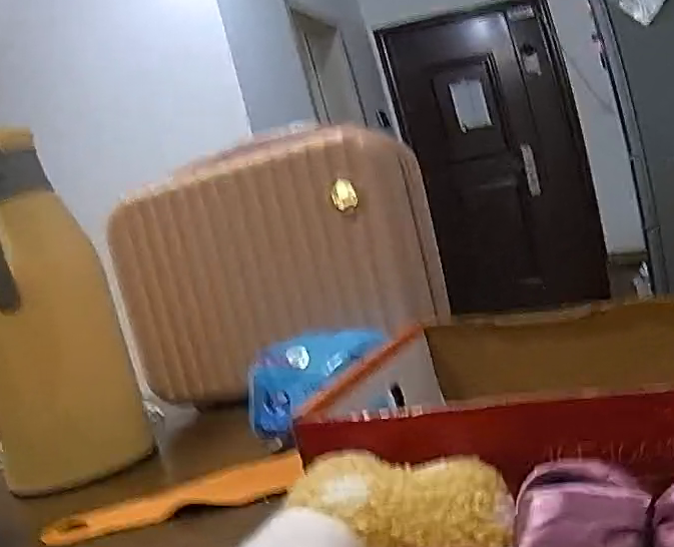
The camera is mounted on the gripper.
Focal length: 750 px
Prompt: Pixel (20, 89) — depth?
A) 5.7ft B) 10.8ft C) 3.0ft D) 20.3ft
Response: B)

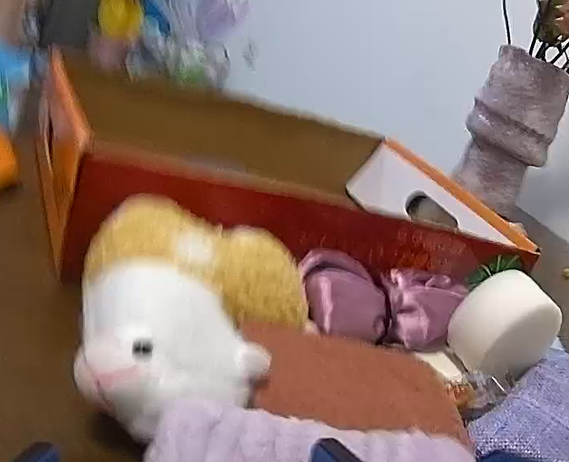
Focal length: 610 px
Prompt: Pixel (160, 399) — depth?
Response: 0.6ft

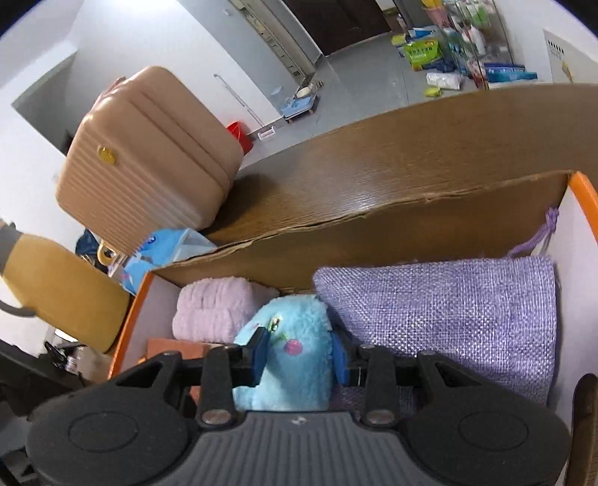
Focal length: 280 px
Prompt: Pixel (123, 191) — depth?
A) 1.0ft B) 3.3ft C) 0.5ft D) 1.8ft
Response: A)

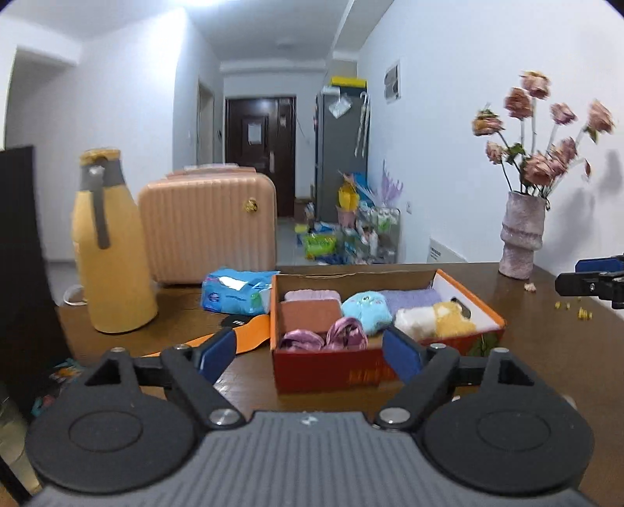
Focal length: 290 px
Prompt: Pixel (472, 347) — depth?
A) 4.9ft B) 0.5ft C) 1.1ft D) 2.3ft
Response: C)

